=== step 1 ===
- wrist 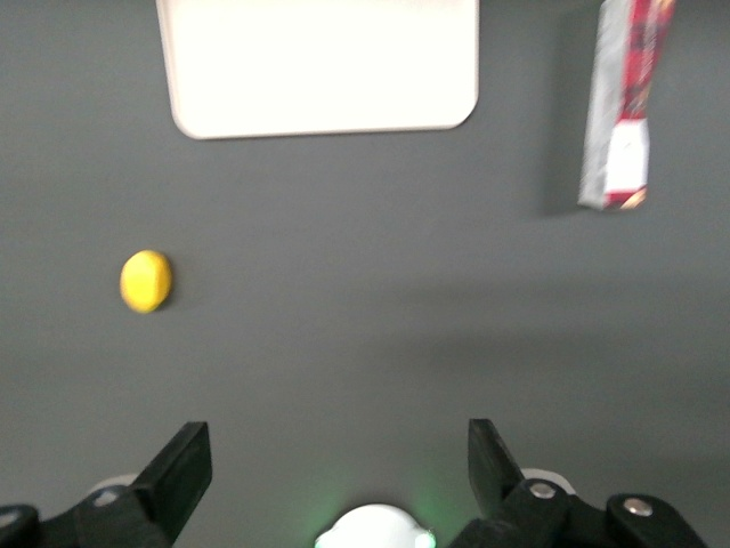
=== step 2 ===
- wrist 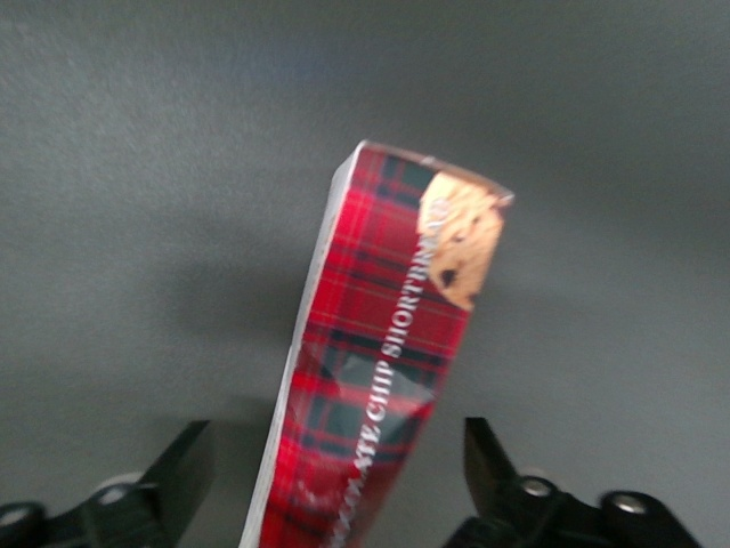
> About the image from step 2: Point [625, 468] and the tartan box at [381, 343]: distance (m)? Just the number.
0.194
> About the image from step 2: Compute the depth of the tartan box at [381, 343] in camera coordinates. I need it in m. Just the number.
0.150
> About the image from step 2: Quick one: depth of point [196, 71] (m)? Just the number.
0.175
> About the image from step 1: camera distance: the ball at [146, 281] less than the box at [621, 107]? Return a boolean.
False
